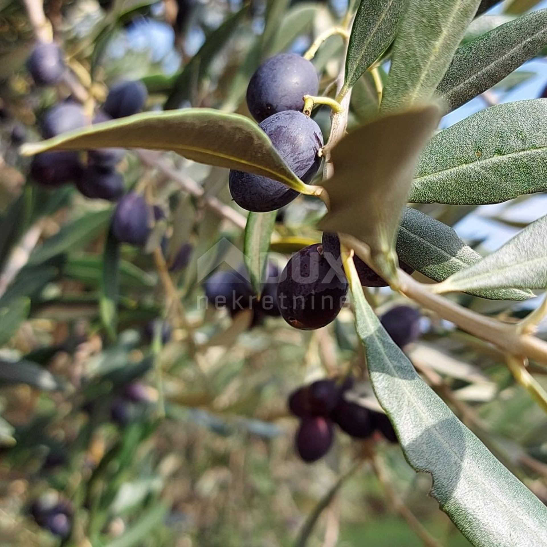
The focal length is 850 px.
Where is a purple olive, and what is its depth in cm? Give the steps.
Location: (294, 154)
Endpoints: (247, 210), (310, 119)
Apparent size = sqrt((310 - 247)^2 + (210 - 119)^2) = 111 px
Actual size ≈ 2.1 cm
Distance = focal length * actual size / apparent size = 850 * 2.1 / 111 = 16.1 cm
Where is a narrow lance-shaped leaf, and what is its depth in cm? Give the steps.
Location: (185, 141)
Endpoints: (23, 145), (305, 185)
Apparent size = sqrt((305 - 23)^2 + (185 - 145)^2) = 285 px
Actual size ≈ 4.7 cm
Distance = focal length * actual size / apparent size = 850 * 4.7 / 285 = 14.0 cm
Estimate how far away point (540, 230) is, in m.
0.15
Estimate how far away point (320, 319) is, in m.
0.17
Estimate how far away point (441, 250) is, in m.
0.17
